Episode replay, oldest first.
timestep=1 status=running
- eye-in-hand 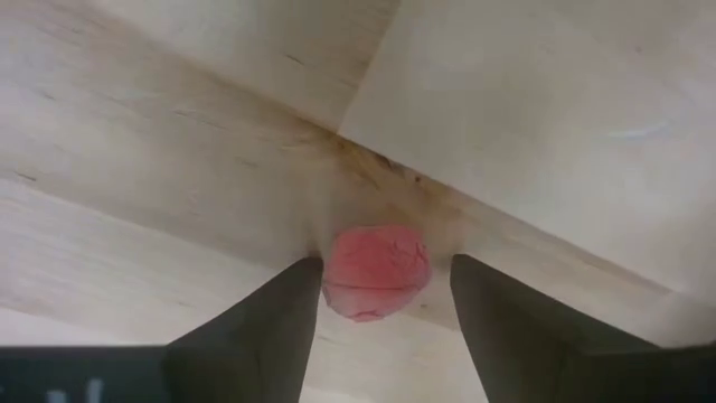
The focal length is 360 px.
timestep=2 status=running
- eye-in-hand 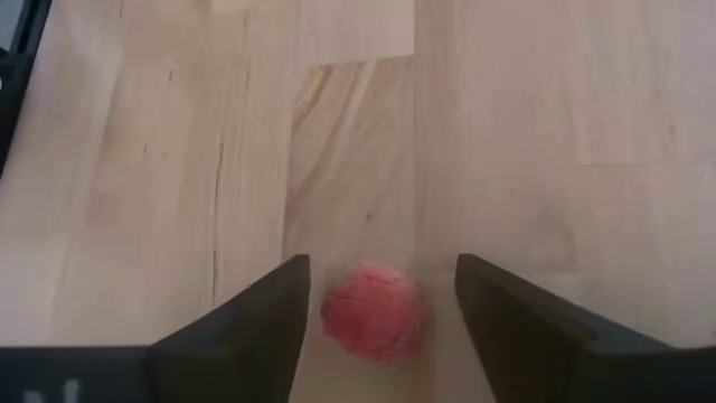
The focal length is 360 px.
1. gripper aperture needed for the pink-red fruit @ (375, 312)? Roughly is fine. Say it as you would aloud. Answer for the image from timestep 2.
three centimetres
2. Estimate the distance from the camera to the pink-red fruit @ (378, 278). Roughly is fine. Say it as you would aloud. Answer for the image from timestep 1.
nine centimetres
